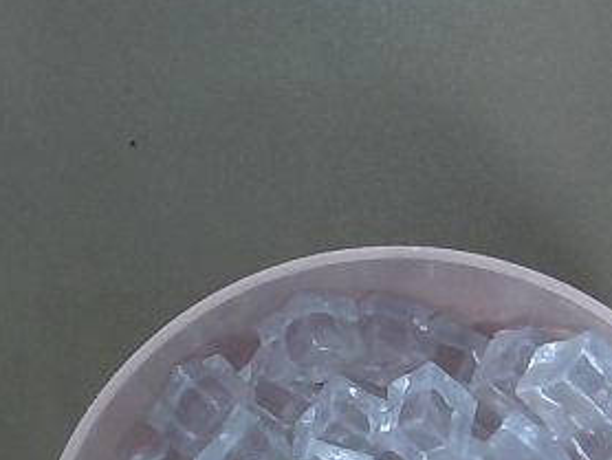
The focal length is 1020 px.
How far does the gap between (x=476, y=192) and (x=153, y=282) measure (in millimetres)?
120

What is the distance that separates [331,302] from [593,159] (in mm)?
125

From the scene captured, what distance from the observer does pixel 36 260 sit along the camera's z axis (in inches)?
14.47

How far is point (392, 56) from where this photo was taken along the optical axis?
374mm

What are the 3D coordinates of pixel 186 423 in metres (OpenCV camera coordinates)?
(-0.037, 0.059, 0.306)

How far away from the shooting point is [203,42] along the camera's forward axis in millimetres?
374

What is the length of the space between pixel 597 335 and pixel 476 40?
0.137 m

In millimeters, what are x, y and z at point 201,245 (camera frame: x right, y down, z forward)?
(-38, 6, 368)

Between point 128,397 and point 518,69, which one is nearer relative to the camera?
point 128,397

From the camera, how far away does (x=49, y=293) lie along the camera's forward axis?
1.202 feet

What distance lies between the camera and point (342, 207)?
369 millimetres

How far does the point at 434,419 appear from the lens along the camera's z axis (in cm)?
30.4

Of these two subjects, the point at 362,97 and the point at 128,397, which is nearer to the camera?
the point at 128,397

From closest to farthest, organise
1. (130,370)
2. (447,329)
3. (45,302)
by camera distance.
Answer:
1. (130,370)
2. (447,329)
3. (45,302)

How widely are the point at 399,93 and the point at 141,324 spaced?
0.408 ft

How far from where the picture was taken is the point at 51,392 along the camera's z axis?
363mm

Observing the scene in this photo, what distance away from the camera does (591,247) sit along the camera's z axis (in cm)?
36.7

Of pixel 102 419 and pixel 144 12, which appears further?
pixel 144 12

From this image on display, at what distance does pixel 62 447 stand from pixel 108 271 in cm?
6.7

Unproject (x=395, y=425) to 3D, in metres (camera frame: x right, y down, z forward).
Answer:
(0.027, 0.059, 0.304)

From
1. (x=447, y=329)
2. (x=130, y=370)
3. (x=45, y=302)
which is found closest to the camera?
(x=130, y=370)

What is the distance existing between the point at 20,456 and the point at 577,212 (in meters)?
0.219

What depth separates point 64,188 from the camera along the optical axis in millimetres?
370
